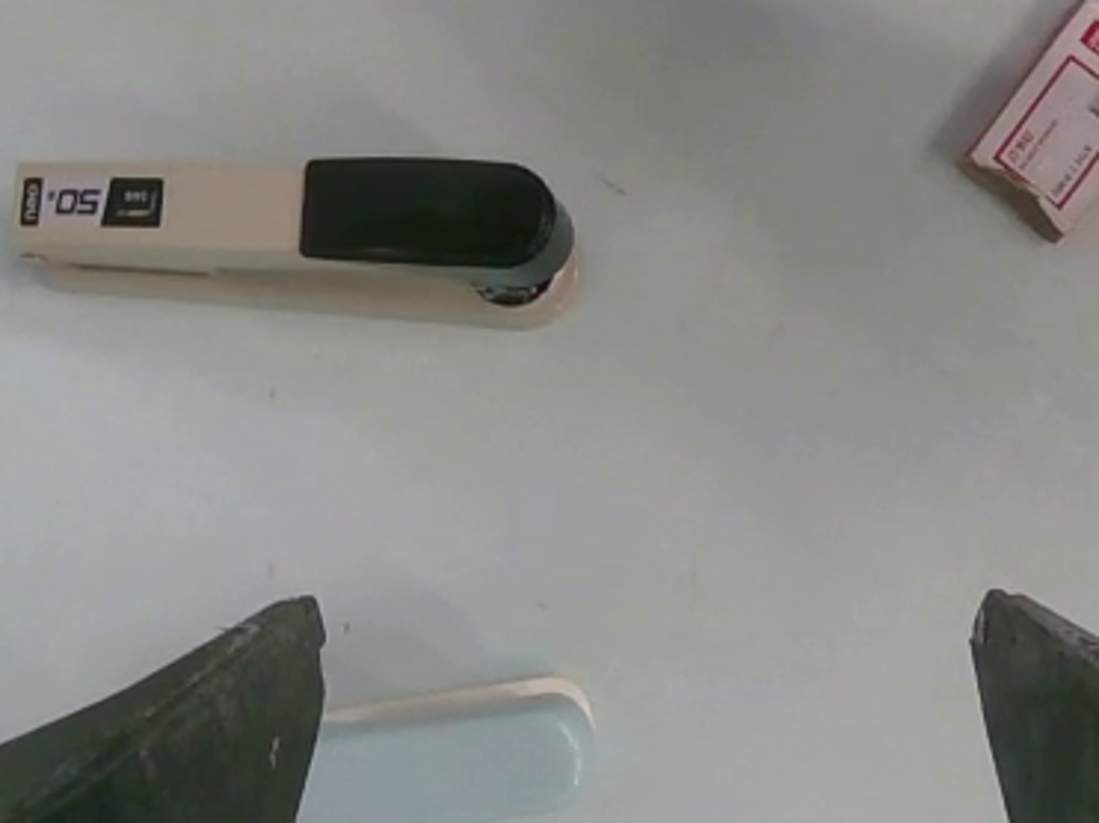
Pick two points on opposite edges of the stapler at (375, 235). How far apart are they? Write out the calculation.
Real size ≈ 14.4 cm
Edge pixels: (17, 210), (572, 250)
Size in the image = √((572 − 17)² + (250 − 210)²) = 556 px
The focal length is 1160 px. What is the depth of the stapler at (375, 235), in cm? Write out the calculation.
Depth = focal length × real size / size in the image = 1160 × 14.4 / 556 = 30.0 cm
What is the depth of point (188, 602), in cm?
32.4
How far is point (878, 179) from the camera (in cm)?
35.4
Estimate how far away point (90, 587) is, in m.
0.321
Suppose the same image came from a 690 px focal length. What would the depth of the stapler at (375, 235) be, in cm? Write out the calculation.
Depth = focal length × real size / size in the image = 690 × 14.4 / 556 = 17.9 cm
